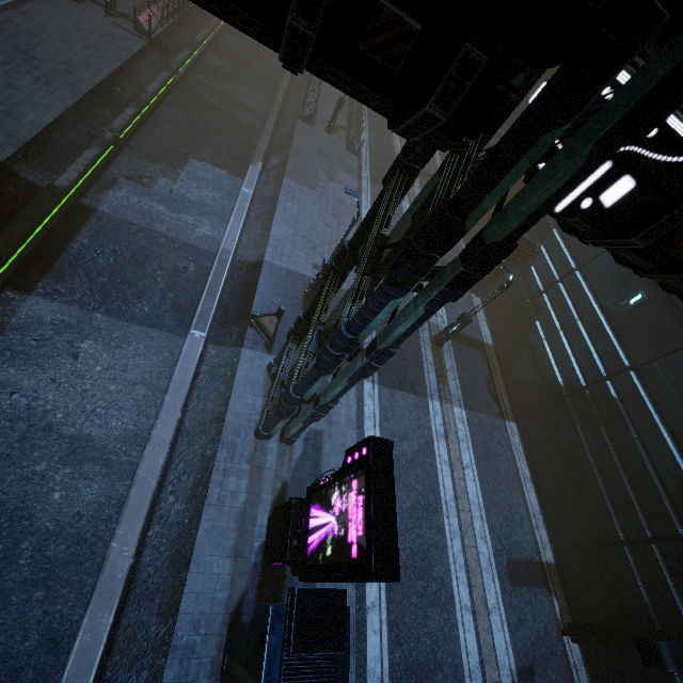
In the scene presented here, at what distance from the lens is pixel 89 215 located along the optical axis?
1447 cm

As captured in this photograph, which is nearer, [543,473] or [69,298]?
[69,298]

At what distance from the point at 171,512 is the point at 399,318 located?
9087mm

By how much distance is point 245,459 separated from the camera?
1112cm

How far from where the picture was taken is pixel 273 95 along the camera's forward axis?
2798 cm

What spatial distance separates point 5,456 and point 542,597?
18916 millimetres

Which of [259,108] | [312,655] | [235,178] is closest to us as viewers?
[312,655]

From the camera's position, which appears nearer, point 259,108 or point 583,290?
point 583,290

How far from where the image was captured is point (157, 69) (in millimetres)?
22031

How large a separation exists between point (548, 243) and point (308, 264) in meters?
13.8

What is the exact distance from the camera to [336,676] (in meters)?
6.43

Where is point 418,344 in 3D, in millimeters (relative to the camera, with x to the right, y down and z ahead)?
(4099, 141, 18094)

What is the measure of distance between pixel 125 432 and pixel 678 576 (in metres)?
18.5

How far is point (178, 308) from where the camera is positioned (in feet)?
46.1

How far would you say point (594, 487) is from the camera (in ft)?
45.9

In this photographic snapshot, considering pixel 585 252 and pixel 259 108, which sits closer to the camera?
pixel 585 252

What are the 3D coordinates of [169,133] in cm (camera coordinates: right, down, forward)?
(-987, -1188, 1955)

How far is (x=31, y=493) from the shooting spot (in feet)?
30.2

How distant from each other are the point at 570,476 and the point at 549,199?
15.3 meters

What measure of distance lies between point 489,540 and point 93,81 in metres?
28.4

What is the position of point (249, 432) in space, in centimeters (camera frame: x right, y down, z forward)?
(-314, 310, 1162)

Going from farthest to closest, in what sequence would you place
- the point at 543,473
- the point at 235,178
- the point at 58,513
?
the point at 235,178 > the point at 543,473 > the point at 58,513

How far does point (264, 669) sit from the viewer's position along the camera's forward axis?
6.09m
